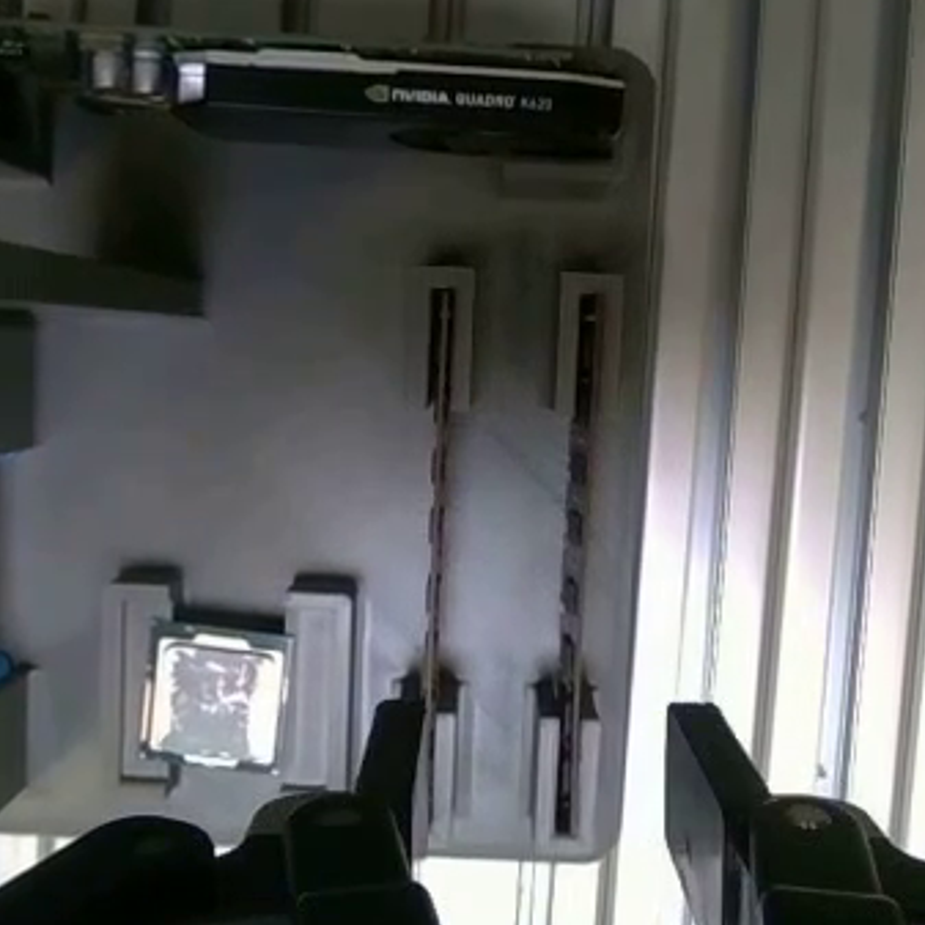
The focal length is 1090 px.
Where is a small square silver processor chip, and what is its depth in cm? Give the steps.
Position in the image: (218, 676)
Opposite edges: (145, 689), (284, 702)
Apparent span = √((284 − 145)² + (702 − 689)²) = 140 px
True span ≈ 3.6 cm
Distance from the camera = focal length × true span / apparent span = 1090 × 3.6 / 140 = 28.0 cm
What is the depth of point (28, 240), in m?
0.283
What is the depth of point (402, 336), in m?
0.284
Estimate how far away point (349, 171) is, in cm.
28.2
